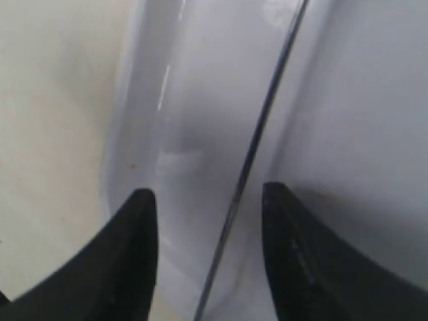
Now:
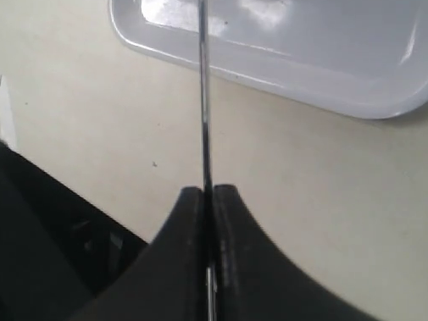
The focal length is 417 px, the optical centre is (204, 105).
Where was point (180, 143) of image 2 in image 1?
out of view
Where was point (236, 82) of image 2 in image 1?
out of view
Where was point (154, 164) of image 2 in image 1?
out of view
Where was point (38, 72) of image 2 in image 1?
[11, 213]
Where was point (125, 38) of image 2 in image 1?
hidden
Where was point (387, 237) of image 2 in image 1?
out of view
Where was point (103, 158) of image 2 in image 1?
out of view
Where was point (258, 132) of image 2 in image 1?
out of view
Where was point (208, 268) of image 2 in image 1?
on the gripper
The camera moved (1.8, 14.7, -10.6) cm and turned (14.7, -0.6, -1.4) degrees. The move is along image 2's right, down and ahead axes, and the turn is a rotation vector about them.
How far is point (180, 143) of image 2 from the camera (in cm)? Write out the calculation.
In image 1: out of view, so can't triangulate
Depth by eye ≈ 24.7 cm
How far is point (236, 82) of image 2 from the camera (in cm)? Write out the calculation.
In image 1: out of view, so can't triangulate
Depth by eye ≈ 21.6 cm
